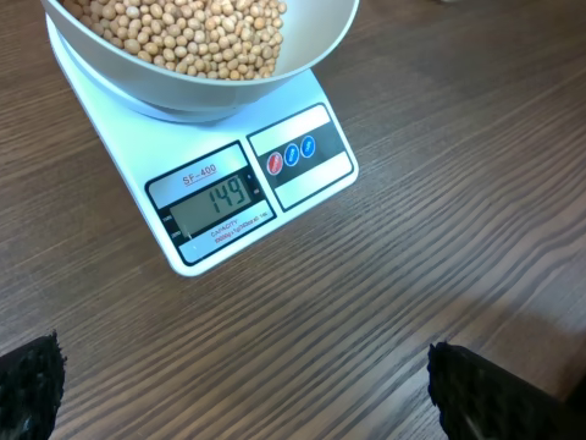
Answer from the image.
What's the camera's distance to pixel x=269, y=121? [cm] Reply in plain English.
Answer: Pixel x=269, y=121 sits 26.2 cm from the camera.
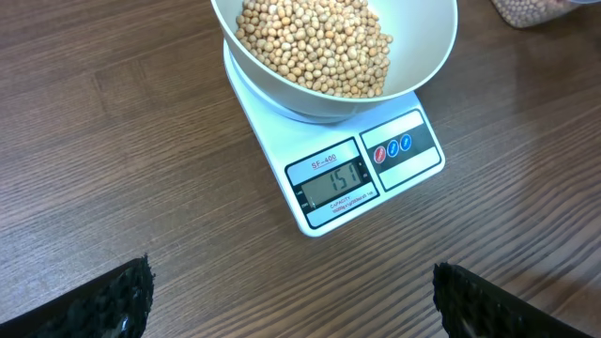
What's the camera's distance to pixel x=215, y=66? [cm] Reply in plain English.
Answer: Pixel x=215, y=66 sits 27.2 cm from the camera.
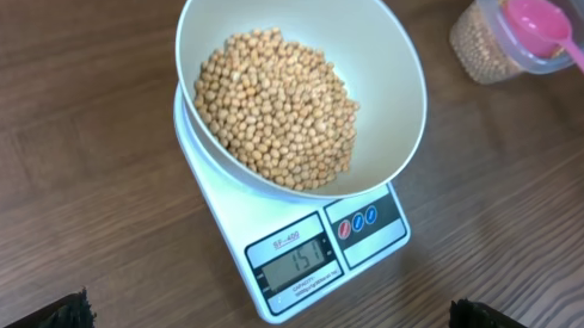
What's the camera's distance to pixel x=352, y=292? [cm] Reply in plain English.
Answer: Pixel x=352, y=292 sits 31.6 cm from the camera.
